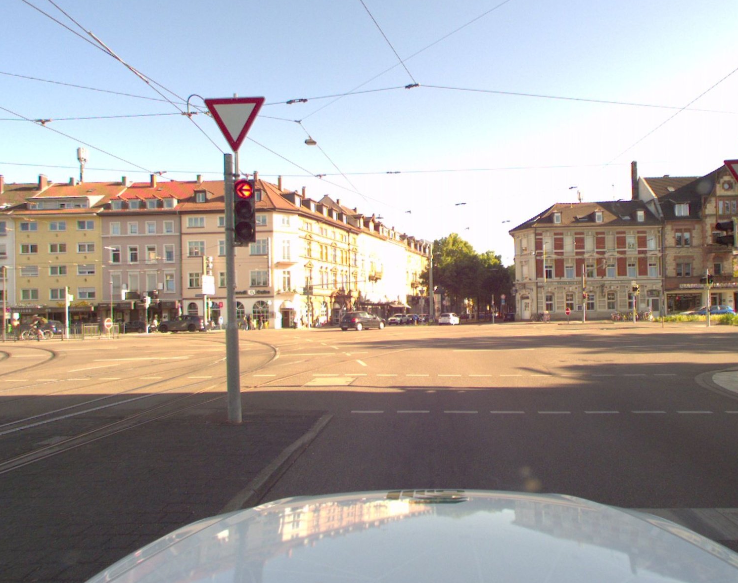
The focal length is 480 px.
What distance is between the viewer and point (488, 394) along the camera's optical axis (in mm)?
8179

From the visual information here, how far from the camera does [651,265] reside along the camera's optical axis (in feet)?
178

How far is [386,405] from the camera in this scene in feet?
24.5

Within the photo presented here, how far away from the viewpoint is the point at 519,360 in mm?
13173

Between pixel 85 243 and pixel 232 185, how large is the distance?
65.0 meters

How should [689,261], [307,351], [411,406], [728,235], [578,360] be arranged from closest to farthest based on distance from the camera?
[411,406] < [728,235] < [578,360] < [307,351] < [689,261]

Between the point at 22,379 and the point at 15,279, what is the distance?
62083 mm

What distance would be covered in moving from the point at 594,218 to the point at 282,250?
1504 inches

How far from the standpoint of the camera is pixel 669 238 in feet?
177

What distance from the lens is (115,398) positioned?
8722 mm

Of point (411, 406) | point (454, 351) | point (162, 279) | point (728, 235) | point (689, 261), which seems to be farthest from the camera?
point (162, 279)

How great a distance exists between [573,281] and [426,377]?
166 ft

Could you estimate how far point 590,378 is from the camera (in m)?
9.71

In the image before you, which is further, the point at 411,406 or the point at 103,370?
the point at 103,370

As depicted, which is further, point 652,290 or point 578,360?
point 652,290

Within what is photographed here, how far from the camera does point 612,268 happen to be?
180 ft

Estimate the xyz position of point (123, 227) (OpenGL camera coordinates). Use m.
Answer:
(-29.35, 7.55, -62.30)

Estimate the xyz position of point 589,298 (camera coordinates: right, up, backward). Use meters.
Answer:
(27.68, -0.88, -57.07)

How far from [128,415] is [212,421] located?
1463 millimetres

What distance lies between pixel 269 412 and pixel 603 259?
148 feet

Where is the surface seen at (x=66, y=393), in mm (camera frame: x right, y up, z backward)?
(-5542, -1890, -9517)

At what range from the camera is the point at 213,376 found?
11.4 m

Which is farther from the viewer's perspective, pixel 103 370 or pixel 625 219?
pixel 625 219
